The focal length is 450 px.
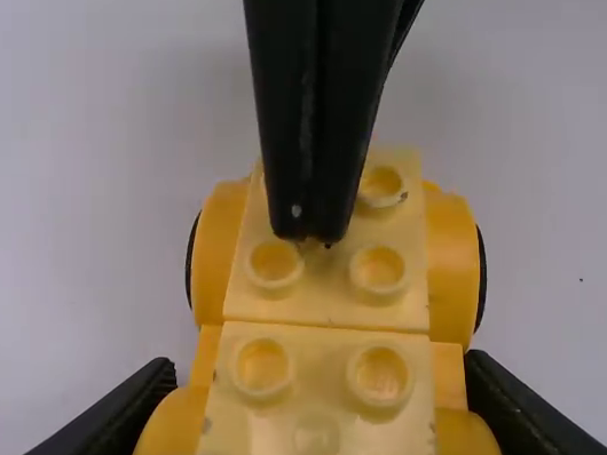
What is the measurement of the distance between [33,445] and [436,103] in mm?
144

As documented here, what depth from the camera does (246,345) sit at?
6.5 centimetres

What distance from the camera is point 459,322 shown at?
8.4cm

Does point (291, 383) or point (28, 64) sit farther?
point (28, 64)

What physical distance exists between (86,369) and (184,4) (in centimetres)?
15.3

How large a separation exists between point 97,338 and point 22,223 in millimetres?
46

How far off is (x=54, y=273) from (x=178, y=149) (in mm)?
51

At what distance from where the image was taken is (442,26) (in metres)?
0.173

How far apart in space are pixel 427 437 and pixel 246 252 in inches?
1.47

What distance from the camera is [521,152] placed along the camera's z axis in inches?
5.33

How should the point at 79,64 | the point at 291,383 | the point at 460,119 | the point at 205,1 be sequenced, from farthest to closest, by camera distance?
the point at 205,1 → the point at 79,64 → the point at 460,119 → the point at 291,383

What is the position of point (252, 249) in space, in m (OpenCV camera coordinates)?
(-0.008, 0.004, 0.072)

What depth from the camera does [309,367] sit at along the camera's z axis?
6.4cm

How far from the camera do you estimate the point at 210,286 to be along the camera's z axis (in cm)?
8.3

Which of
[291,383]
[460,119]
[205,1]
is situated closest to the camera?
[291,383]

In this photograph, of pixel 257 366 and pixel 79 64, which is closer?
pixel 257 366

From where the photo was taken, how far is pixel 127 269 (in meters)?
0.119

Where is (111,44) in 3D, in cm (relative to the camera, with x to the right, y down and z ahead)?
(-7.5, -7.2, 17.4)

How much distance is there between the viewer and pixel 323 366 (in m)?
0.064

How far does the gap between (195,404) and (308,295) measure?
0.083 feet

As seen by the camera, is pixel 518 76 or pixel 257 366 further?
pixel 518 76

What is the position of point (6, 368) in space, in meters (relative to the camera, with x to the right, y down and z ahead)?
(-0.069, 0.033, 0.105)

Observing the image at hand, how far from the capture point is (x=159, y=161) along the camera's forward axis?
0.139m
